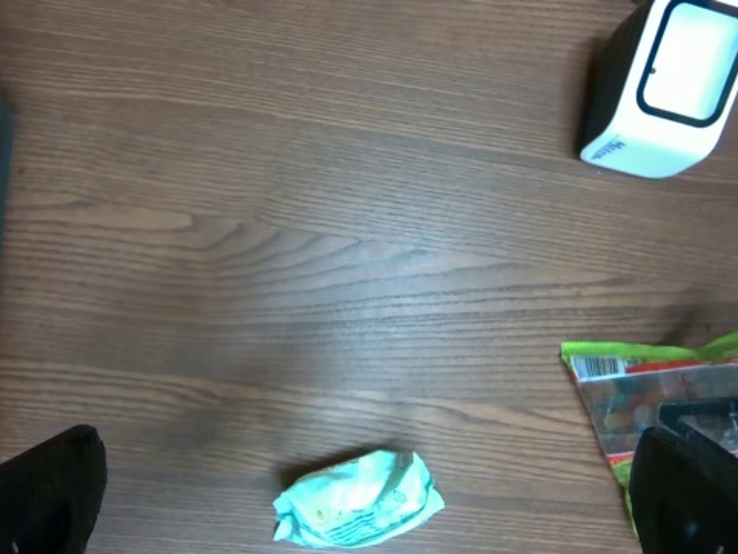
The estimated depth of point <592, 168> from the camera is 0.439m.
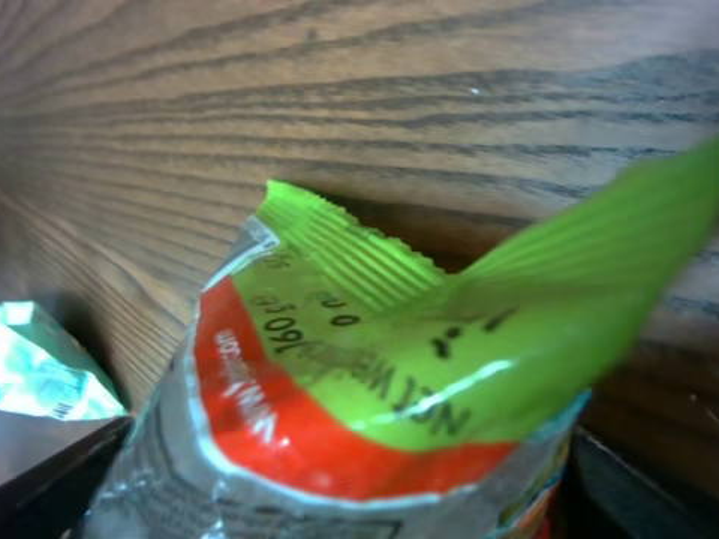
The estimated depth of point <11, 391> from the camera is 0.232m.
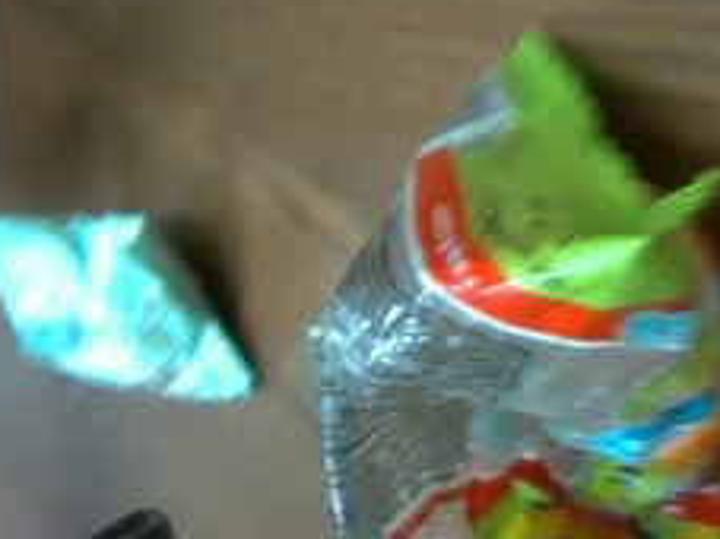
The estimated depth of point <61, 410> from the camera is 0.576m.
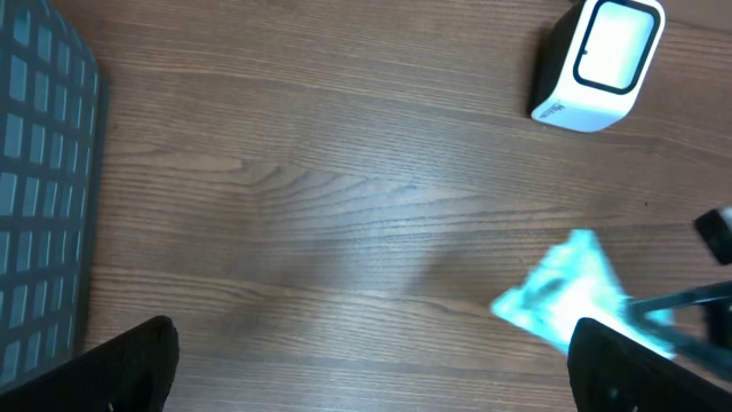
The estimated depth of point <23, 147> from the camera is 0.242m.
